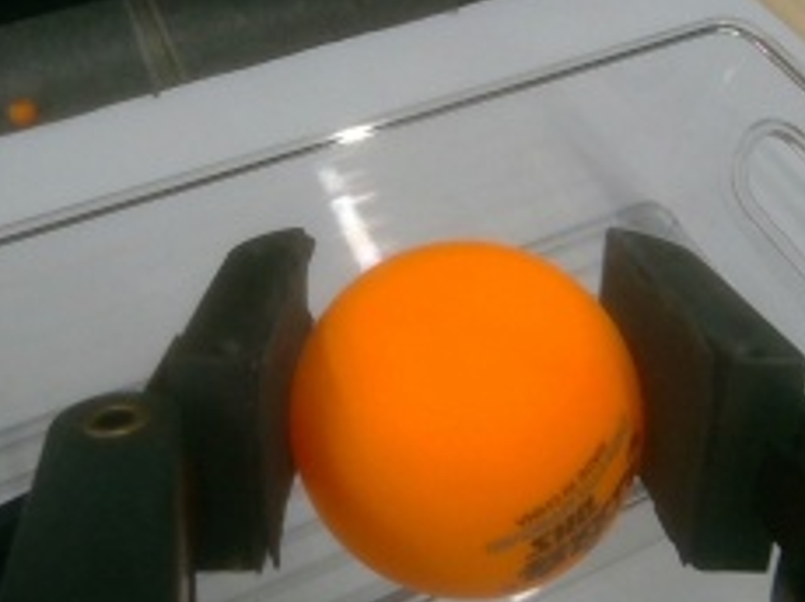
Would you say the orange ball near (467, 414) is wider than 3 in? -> No
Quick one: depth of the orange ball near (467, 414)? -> 76 mm
